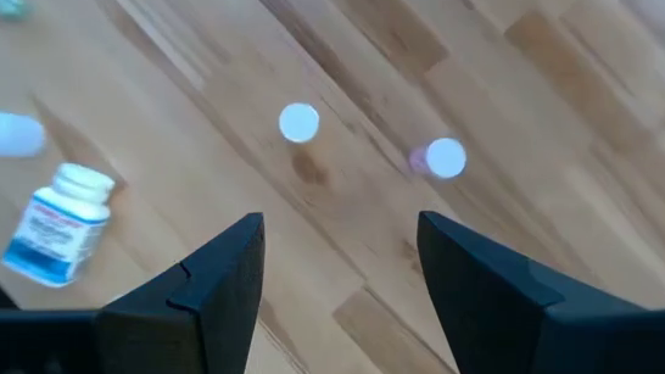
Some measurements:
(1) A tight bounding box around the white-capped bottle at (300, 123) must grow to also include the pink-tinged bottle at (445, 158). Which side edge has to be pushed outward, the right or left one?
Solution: Right
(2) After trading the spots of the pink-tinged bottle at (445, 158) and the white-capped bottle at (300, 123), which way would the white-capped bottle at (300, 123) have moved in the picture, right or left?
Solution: Right
